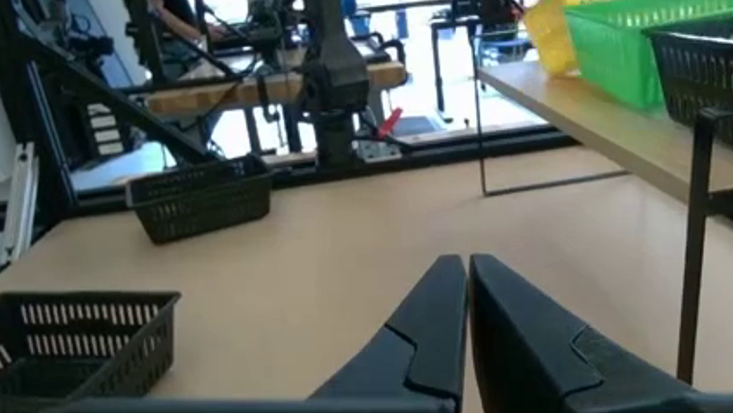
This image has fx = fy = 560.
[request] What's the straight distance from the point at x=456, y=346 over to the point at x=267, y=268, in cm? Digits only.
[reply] 48.4
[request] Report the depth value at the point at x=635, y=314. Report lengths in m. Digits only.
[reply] 0.376
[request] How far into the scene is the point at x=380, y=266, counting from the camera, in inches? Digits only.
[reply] 19.9
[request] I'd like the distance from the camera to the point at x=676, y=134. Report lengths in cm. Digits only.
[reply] 27.9
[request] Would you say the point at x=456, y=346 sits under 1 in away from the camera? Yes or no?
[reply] No.
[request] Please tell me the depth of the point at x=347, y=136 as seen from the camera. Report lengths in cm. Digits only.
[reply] 75.1
